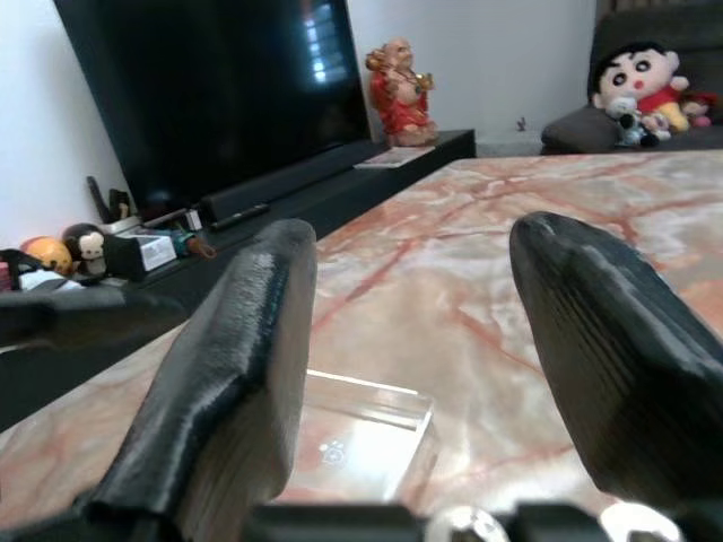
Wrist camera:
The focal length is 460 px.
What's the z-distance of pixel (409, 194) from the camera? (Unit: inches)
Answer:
27.3 in
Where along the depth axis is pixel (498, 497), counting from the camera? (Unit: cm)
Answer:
21.3 cm
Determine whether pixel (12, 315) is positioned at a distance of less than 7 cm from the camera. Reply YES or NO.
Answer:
NO
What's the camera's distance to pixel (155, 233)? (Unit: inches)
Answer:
43.7 in
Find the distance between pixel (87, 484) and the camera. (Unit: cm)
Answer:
27.4 cm
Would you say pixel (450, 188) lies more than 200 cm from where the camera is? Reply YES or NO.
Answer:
NO
